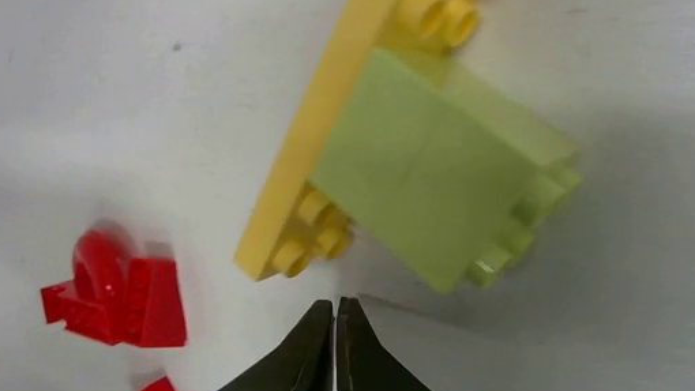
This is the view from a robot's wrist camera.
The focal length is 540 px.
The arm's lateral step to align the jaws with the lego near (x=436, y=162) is 0.8 inches to the right.
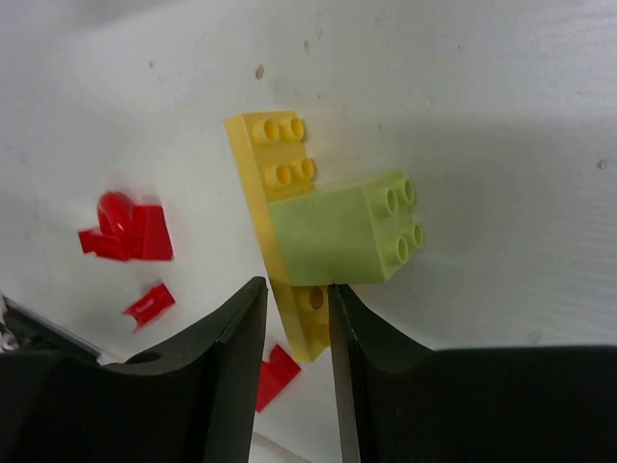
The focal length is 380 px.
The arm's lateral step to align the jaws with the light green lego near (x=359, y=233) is 0.8 inches to the right.
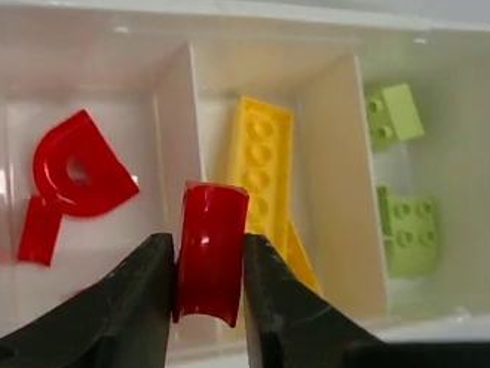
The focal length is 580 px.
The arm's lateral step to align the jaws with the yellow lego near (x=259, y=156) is 0.7 inches to the right.
